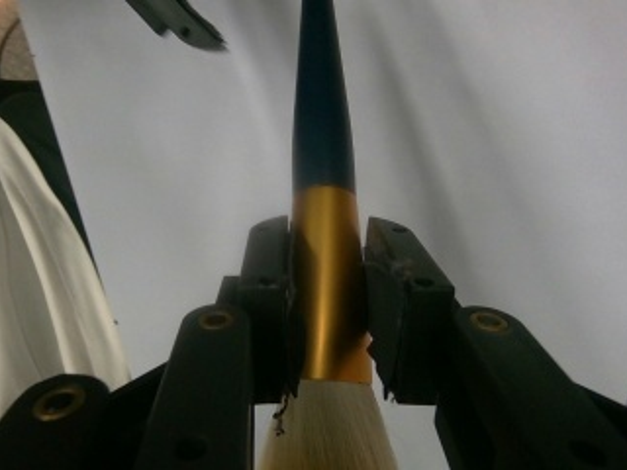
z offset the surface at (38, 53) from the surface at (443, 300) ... 8.3 in
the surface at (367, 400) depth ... 3.3 in
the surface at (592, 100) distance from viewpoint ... 9.9 in
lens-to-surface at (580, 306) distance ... 9.6 in
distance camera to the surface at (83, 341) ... 10.6 in
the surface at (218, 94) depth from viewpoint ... 10.7 in
